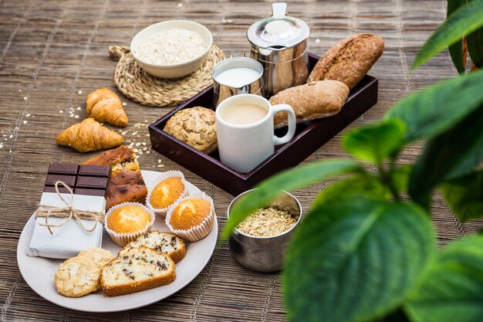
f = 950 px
(1) Let me know whether the white coffee mug at x=249, y=134 is farther from the camera than 1.8 meters. True or false?
Solution: false
(2) Let me know whether the bread roll at x=311, y=100 is farther from the camera than 3.2 meters. True or false?
Solution: false
(3) Let me know whether the metal bowl at x=265, y=245 is farther from the camera than 0.6 meters. True or false?
Solution: true
(4) Let me know whether the dark wooden tray at x=282, y=152 is farther from the camera than 0.59 meters. True or false?
Solution: true
